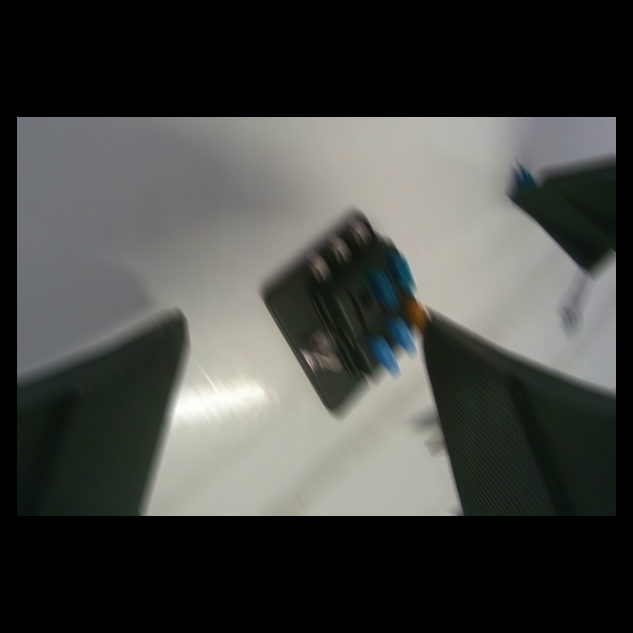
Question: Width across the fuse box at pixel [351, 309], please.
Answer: 7.0 cm.

